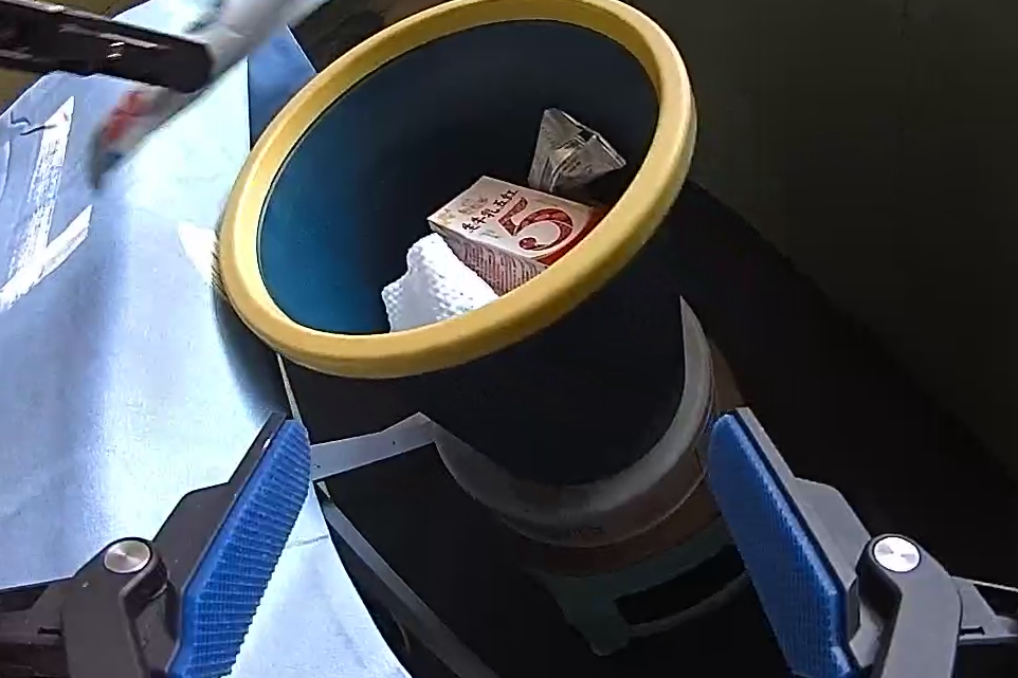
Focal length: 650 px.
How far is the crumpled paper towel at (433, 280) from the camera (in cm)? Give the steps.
Physical span ≈ 4.8 cm
Edges: (383, 303), (465, 266)
Apparent span = √((465 - 383)² + (303 - 266)²) = 90 px
Distance from the camera = focal length · physical span / apparent span = 650 · 4.8 / 90 = 34.7 cm
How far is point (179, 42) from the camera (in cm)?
19.4
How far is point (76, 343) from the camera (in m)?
0.225
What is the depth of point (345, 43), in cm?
184.8
